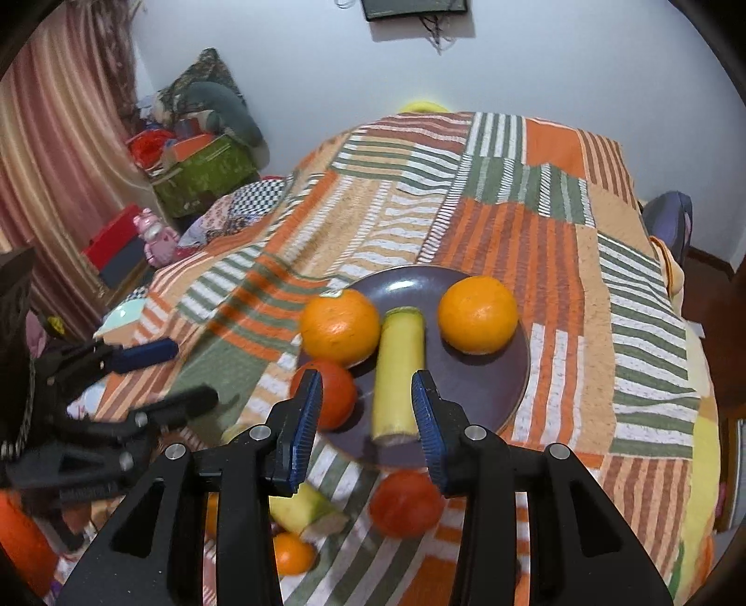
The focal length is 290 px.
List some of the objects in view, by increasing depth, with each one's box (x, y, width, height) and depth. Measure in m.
- red tomato: [369, 470, 76, 68], 0.136 m
- orange fruit: [290, 360, 67, 71], 0.188 m
- orange fruit: [438, 276, 81, 79], 0.198 m
- dark round plate: [325, 265, 205, 203], 0.199 m
- orange fruit: [299, 289, 81, 79], 0.213 m
- striped patchwork bedspread: [99, 112, 602, 494], 0.316 m
- pink plush toy: [133, 208, 46, 60], 0.760 m
- green storage box: [151, 135, 108, 83], 1.132 m

